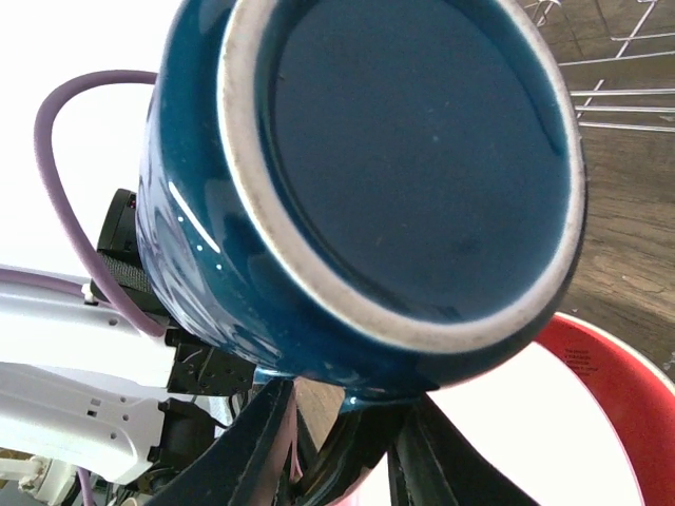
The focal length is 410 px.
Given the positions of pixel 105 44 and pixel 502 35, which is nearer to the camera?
pixel 502 35

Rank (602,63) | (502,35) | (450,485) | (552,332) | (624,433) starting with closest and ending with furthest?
(450,485), (502,35), (624,433), (552,332), (602,63)

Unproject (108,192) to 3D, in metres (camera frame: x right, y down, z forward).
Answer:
(-0.331, -0.088, 0.594)

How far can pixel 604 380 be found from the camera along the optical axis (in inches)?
8.54

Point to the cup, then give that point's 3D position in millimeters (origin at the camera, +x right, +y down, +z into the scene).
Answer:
(411, 158), at (12, -15, 65)

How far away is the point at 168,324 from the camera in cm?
27.2

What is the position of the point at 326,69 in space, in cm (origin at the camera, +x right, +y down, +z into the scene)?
(-0.1, -2.8, 6.3)

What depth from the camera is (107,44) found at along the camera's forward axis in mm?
532

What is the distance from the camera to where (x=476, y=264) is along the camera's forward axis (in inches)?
2.57

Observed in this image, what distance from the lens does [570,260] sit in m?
0.07

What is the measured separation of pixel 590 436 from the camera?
0.19m

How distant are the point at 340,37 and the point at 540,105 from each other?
0.04 metres

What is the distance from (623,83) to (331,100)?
0.36m

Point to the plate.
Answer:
(617, 422)

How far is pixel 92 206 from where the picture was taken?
59.2cm

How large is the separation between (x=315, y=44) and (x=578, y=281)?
0.920 feet

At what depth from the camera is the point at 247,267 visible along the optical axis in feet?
0.18

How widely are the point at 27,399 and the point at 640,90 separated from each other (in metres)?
0.53

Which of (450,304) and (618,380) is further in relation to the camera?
(618,380)
